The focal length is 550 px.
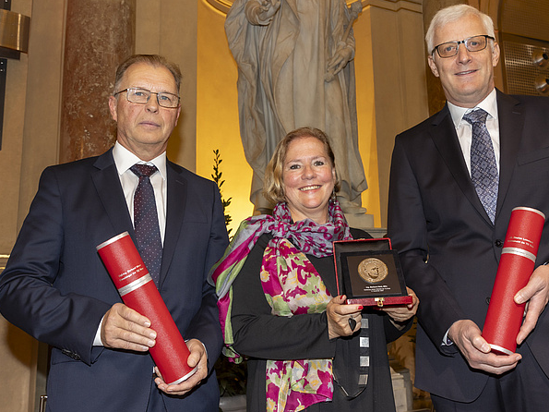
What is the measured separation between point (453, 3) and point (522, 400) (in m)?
5.80

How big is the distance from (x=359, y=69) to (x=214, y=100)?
195 cm

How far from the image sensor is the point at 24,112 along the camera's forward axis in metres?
4.64

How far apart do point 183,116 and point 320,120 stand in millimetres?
1433

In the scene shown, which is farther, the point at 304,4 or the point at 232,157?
the point at 232,157

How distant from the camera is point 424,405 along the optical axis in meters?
4.42

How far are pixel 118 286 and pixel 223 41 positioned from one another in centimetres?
611

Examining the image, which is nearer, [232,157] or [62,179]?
[62,179]

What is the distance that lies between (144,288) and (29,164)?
3721 mm

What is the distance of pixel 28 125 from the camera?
4719mm

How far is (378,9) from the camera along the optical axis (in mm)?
7103

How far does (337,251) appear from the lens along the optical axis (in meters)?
1.61

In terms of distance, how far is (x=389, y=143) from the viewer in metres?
6.81

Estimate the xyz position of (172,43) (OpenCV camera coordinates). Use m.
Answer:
(-0.98, -1.55, 5.31)

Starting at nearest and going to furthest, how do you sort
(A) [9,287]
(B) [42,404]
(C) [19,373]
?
(A) [9,287] < (B) [42,404] < (C) [19,373]

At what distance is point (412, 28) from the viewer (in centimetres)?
726

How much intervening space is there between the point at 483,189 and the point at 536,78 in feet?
25.1

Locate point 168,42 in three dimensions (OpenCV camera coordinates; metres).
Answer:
(-1.01, -1.56, 5.30)

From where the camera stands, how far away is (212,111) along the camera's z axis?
6787 millimetres

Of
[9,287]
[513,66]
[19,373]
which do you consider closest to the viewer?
[9,287]

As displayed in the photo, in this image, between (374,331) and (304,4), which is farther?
(304,4)

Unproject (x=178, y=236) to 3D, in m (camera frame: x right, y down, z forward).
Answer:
(-0.32, 0.10, 1.84)

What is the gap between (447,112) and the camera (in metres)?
1.87
